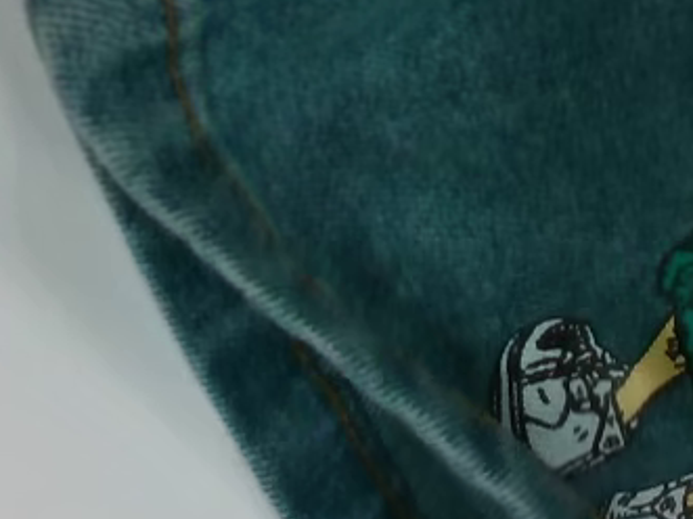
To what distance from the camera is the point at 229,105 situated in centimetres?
15.3

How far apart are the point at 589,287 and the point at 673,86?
2.9 cm

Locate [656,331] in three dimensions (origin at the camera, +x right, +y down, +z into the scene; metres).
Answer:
(0.043, 0.010, 0.175)

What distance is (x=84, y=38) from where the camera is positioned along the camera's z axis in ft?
0.474

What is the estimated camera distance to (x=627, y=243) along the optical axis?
172 millimetres

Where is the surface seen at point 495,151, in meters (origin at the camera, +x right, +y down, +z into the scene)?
(0.019, -0.014, 0.165)

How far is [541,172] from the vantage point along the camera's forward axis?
6.56 inches

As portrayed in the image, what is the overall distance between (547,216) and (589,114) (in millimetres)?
15

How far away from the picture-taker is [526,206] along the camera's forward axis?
16.7 centimetres

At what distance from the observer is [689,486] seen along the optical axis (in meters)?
0.181

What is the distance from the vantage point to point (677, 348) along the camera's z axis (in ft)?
0.576

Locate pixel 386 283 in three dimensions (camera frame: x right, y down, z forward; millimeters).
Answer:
(5, 3, 162)

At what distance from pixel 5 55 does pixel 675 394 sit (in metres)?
0.099

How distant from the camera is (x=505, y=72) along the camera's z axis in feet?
0.535

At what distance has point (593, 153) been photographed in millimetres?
168

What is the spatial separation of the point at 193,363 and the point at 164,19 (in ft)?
0.142

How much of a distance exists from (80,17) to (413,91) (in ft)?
0.138

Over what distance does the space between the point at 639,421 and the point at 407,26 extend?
0.064 meters
